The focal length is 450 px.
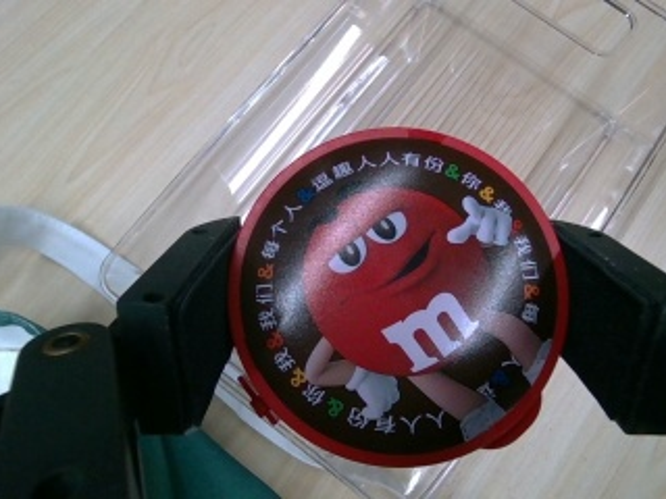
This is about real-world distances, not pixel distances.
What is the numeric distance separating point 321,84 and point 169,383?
0.248 meters

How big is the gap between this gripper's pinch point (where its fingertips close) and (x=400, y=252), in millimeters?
24

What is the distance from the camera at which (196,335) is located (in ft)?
0.257

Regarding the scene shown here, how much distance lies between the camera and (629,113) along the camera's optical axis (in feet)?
0.913

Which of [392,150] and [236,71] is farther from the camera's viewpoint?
[236,71]

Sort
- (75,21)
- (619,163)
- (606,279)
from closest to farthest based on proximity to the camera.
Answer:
(606,279)
(619,163)
(75,21)

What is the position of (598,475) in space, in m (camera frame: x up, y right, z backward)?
(-0.125, 0.146, -0.238)

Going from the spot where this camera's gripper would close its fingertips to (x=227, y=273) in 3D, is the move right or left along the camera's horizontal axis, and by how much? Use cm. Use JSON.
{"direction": "left", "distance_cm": 3.8}

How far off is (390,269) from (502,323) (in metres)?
0.024

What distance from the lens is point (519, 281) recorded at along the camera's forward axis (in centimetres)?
8.6

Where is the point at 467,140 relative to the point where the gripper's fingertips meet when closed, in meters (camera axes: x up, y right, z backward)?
(0.070, 0.067, -0.166)

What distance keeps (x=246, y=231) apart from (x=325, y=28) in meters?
0.247

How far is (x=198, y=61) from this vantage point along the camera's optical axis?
0.292 meters

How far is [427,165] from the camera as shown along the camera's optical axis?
0.089 metres

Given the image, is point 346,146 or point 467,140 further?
point 467,140

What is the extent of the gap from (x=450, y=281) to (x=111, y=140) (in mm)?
263

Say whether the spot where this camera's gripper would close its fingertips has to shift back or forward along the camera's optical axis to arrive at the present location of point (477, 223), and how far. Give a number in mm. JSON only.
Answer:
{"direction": "back", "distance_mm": 24}

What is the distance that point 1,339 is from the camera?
0.654 ft

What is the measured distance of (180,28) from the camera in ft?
0.976

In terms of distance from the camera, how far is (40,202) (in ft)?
0.909

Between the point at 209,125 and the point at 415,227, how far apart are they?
0.748 ft

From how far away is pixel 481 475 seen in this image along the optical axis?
0.240 metres

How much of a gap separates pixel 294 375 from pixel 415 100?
0.777 ft

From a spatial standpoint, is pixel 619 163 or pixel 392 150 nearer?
pixel 392 150

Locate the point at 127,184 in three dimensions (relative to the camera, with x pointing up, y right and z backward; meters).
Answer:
(0.039, -0.122, -0.277)

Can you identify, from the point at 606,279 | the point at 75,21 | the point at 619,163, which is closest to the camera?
the point at 606,279

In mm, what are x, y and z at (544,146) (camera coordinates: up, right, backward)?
(65, 133, -275)
